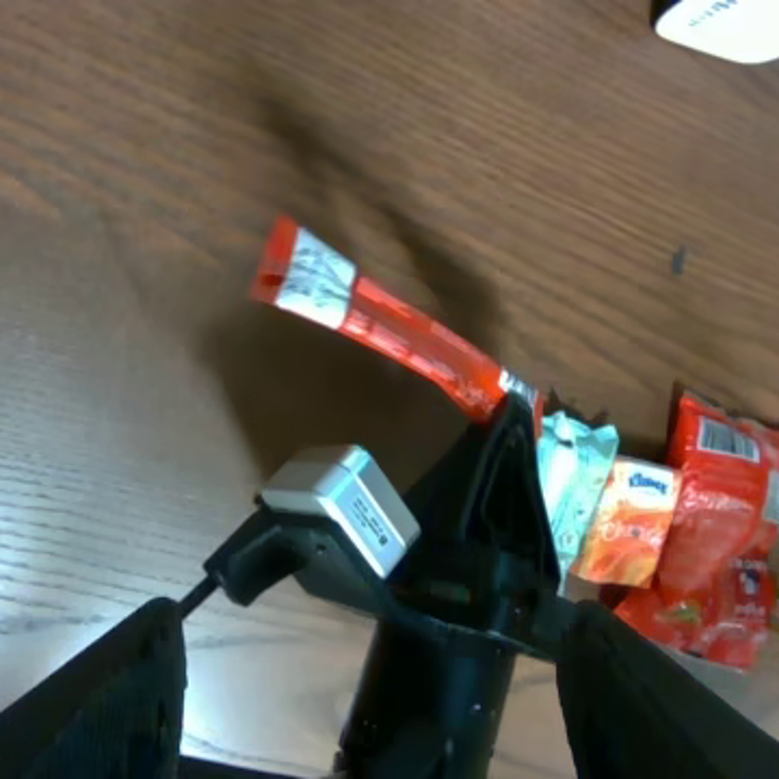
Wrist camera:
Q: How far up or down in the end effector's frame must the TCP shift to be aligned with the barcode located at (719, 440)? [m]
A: down: 0.142 metres
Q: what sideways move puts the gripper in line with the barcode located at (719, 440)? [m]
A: right: 0.214 metres
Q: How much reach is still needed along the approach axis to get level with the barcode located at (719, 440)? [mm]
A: 299 millimetres
